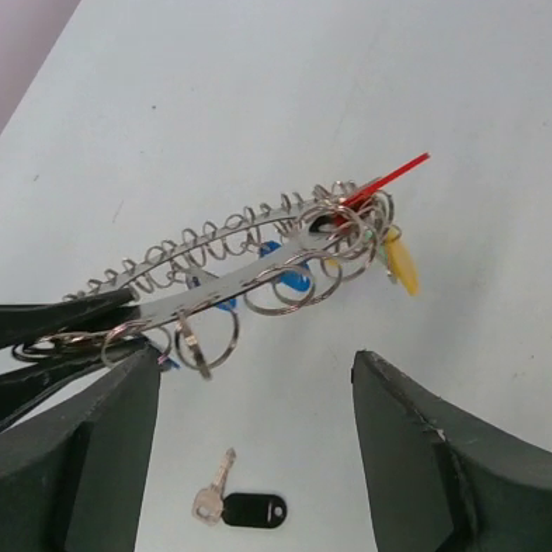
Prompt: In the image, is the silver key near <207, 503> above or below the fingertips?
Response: Below.

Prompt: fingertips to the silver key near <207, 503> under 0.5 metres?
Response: Yes.

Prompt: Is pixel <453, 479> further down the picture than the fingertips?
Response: Yes.

